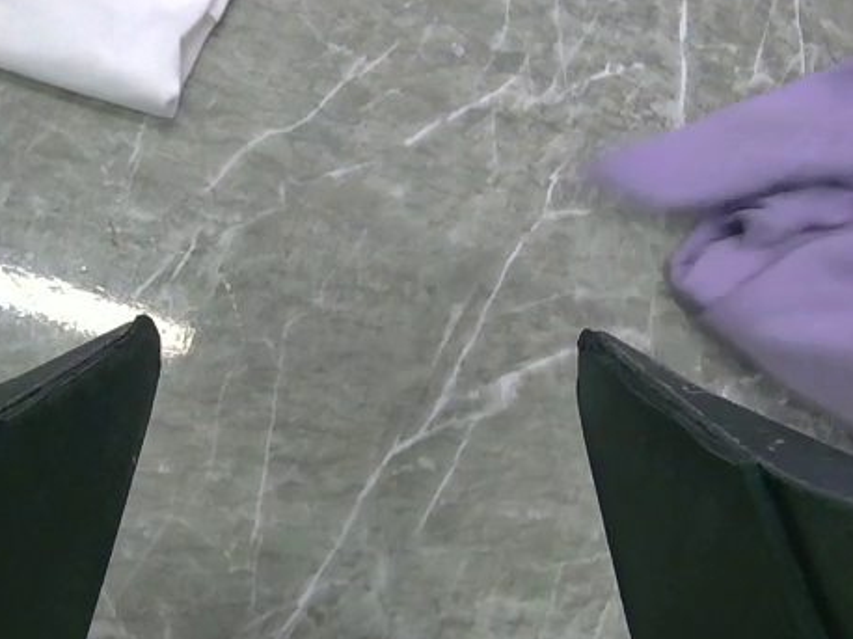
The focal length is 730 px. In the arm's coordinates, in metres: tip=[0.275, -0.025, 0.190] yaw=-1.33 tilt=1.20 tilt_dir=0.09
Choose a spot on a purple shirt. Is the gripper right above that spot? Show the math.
Purple shirt: at (844, 252)
Spot straight below the gripper: (231, 407)
Gap right in the picture ≈ 0.277 m
Gap up in the picture ≈ 0.079 m
Picture right, in the arm's axes = (cos(yaw), sin(yaw)) = (cos(-1.33), sin(-1.33)) = (0.238, -0.971)
Picture up, in the arm's axes = (-sin(yaw), cos(yaw)) = (0.971, 0.238)
Move = gap right * picture right + gap up * picture up = 0.277 * (0.238, -0.971) + 0.079 * (0.971, 0.238) = (0.143, -0.250) m
Target = tip + move = (0.275, -0.025) + (0.143, -0.250) = (0.418, -0.275) m
Length of the move = sqrt(0.143^2 + (-0.250)^2) = 0.288 m
Lined up (within 0.02 m)? 0.288 >= 0.02, so no
